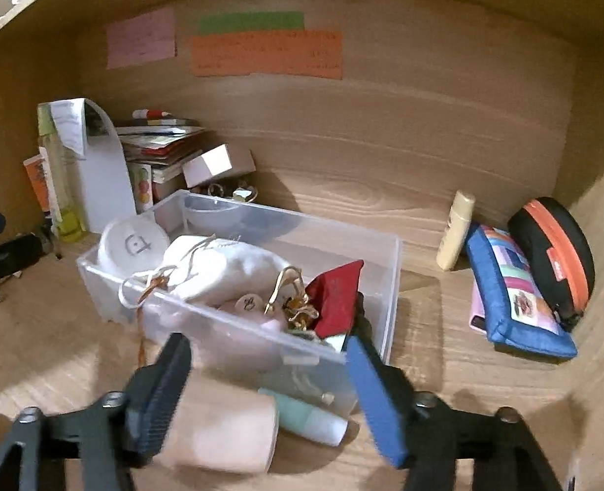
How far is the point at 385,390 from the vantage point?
0.257 ft

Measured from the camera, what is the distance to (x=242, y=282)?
0.705 ft

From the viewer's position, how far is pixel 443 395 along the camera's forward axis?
0.713ft

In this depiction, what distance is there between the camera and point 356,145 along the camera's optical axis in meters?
0.38

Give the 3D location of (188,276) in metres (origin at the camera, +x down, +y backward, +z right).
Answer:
(0.022, -0.207, -0.081)

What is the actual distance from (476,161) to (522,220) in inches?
3.79

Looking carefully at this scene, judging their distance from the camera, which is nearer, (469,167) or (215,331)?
(215,331)

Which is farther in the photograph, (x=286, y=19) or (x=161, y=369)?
(x=286, y=19)

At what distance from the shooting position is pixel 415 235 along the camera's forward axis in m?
0.41

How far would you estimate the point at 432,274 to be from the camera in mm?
364

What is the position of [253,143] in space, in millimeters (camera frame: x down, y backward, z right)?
(-144, -410, -66)

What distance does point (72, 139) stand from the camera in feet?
0.91

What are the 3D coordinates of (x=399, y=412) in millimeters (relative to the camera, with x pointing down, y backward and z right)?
(42, -68, 26)

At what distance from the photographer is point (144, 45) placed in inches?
13.95

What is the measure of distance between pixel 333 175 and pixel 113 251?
0.29 meters

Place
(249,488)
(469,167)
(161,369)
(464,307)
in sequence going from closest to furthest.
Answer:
1. (161,369)
2. (249,488)
3. (464,307)
4. (469,167)

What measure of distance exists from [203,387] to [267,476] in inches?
3.14

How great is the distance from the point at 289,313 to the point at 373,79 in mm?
290

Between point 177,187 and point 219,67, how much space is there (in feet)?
0.59

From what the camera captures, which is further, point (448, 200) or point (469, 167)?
point (448, 200)

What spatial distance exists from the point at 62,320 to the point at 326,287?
28.1cm

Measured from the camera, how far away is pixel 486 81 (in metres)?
0.28

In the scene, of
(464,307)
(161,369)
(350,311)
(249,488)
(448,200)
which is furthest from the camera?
(448,200)
